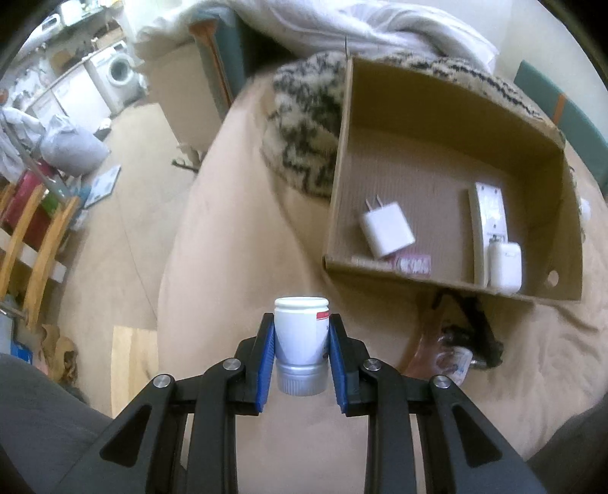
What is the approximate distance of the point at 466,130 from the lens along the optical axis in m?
0.186

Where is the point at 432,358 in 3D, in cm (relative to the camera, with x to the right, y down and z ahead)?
(11.9, 9.0, 17.4)

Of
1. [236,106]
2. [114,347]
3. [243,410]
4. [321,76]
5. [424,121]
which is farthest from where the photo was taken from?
[114,347]

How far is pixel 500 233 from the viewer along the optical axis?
0.630 feet

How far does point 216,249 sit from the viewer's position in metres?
0.233

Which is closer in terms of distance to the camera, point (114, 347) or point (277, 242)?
point (277, 242)

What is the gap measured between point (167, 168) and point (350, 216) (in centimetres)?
111.4

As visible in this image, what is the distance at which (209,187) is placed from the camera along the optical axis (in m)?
0.277

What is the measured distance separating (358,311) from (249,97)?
1.460ft

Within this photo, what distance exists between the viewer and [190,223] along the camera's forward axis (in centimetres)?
25.7

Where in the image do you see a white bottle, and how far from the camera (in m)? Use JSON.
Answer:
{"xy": [301, 330], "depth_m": 0.099}

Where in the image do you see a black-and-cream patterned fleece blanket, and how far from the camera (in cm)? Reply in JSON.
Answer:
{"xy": [304, 125], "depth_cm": 22.4}

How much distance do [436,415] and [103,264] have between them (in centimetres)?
116.9

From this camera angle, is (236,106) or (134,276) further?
(134,276)

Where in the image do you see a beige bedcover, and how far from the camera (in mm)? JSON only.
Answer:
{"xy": [236, 236], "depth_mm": 238}

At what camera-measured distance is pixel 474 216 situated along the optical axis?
20.8 cm

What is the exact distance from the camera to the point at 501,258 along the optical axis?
0.173m

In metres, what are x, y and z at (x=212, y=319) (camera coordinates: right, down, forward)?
(-0.082, 0.056, 0.202)

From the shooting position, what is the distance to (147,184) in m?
0.946

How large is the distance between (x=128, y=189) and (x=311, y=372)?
1.317 m
